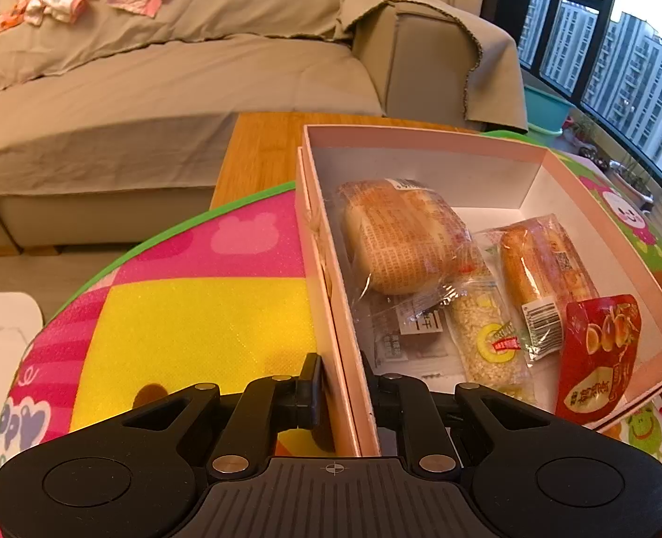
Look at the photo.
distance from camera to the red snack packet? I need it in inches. 5.6
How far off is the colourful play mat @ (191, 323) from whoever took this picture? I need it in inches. 7.2
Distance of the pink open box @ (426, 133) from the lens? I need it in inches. 8.5
